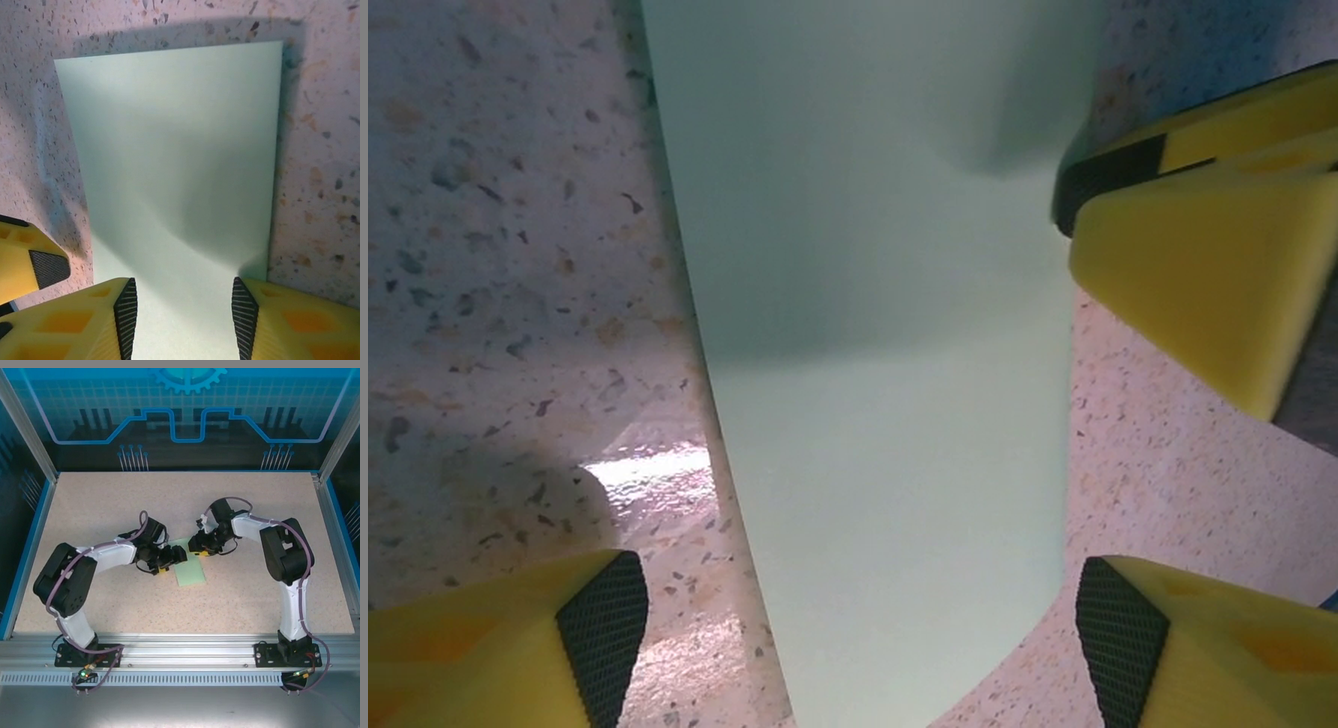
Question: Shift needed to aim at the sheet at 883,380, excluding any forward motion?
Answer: Right by 0.2 inches, up by 0.6 inches

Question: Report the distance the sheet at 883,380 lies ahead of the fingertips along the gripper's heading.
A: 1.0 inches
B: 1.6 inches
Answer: B: 1.6 inches

